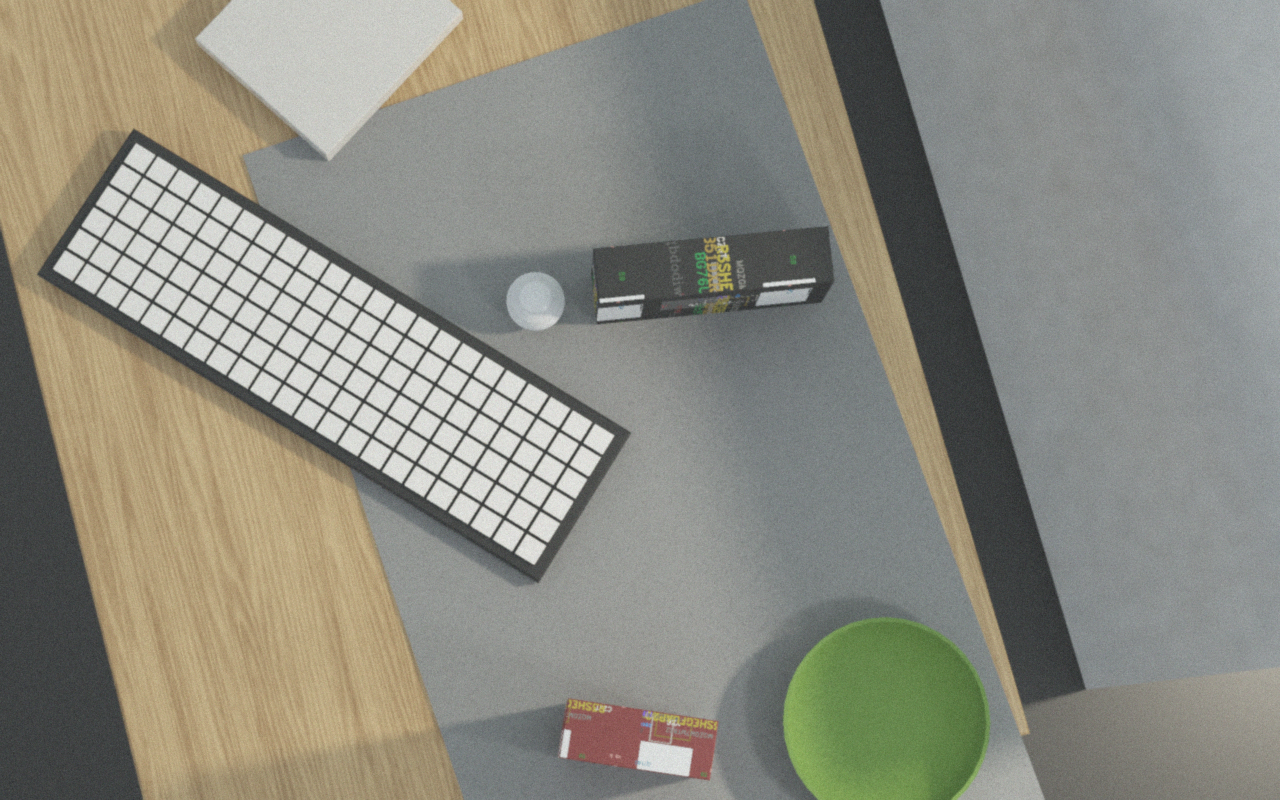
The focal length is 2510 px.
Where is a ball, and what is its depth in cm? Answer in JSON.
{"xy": [535, 301], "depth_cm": 183.1}
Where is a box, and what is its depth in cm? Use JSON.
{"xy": [326, 57], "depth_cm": 187.2}
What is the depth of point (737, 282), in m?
1.791
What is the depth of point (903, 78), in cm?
281.1
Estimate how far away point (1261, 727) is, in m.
2.725
